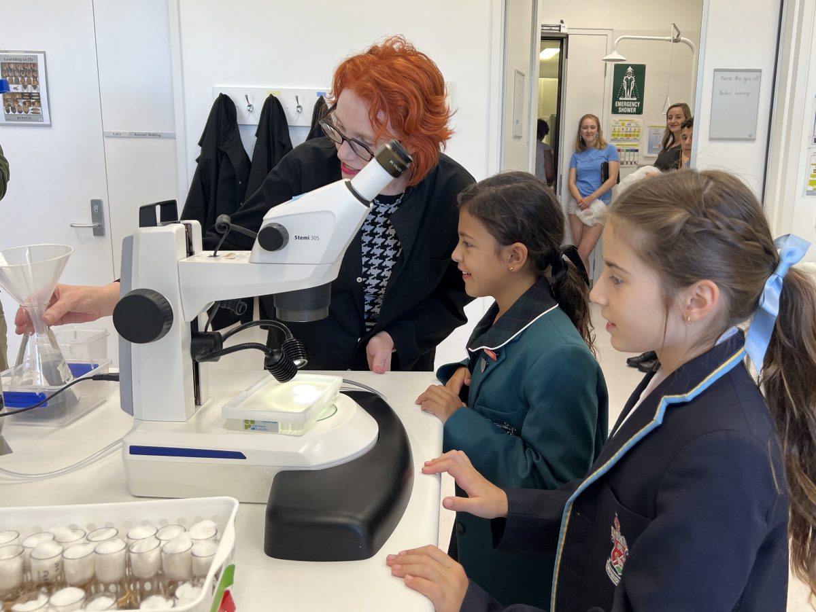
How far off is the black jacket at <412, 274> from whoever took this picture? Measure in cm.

154.0 centimetres.

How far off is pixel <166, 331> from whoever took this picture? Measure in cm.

104.4 centimetres.

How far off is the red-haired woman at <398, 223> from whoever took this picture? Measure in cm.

151.0 centimetres.

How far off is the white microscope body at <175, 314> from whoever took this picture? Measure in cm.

105.6 centimetres.

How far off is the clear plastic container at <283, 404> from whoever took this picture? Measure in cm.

105.9 centimetres.

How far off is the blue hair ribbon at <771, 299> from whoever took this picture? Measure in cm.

93.8 centimetres.

